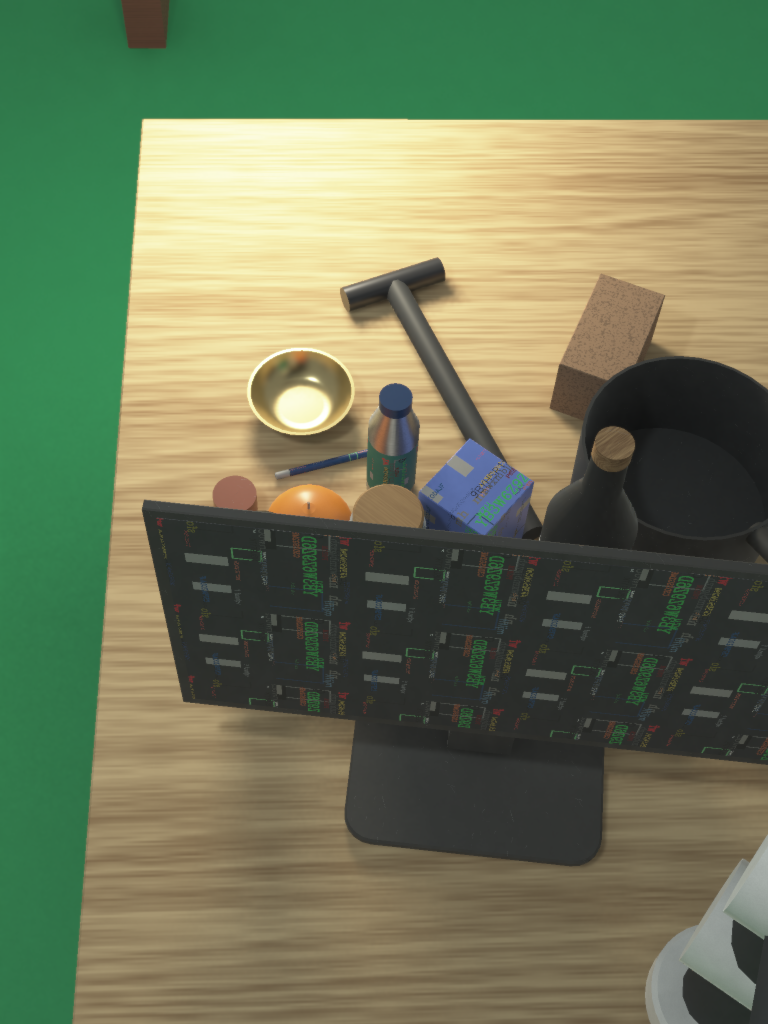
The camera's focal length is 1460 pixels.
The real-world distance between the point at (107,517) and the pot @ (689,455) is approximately 1.28 m.
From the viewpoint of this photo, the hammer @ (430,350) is 1.48 m away.
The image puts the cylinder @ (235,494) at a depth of 1.38 m.
